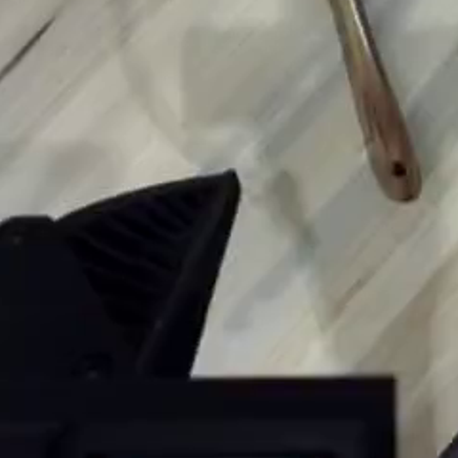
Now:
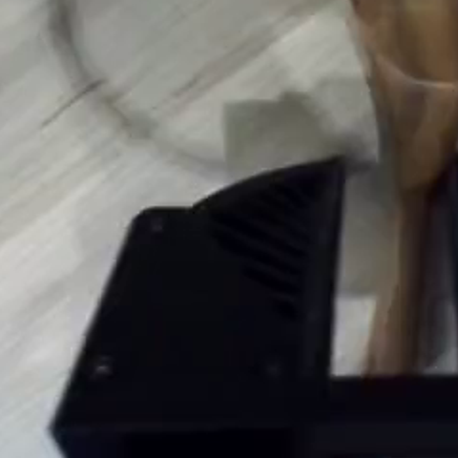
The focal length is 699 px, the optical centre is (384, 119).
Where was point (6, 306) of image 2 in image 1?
[98, 116]
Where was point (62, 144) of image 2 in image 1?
[118, 14]
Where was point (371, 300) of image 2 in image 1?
[299, 75]
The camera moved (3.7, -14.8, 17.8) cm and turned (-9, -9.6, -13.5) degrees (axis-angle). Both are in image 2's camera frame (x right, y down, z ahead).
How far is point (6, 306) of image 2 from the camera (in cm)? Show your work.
In image 1: (98, 116)
Lens distortion: small
With the camera's turn undone = (98, 116) rotated by (9, 9.6, 13.5) degrees = (243, -43)
Parallax in y = -43 - 306 = -349 px
Pixels from centre = -43 - 119 = -162 px
Depth = (focal length × move down - pixels from centre × move ahead) / parallax = (699 × (-14.8) - (-162) × 17.8) / (-349) = (-10345.2 - (-2883.6)) / (-349) = -7461.6 / (-349) = 21.4 cm
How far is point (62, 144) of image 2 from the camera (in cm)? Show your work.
In image 1: (118, 14)
Lens distortion: small
With the camera's turn undone = (118, 14) rotated by (9, 9.6, 13.5) degrees = (280, -140)
Parallax in y = -140 - 144 = -284 px
Pixels from centre = -140 - 119 = -259 px
Depth = (focal length × move down - pixels from centre × move ahead) / parallax = (699 × (-14.8) - (-259) × 17.8) / (-284) = (-10345.2 - (-4610.2)) / (-284) = -5735 / (-284) = 20.2 cm
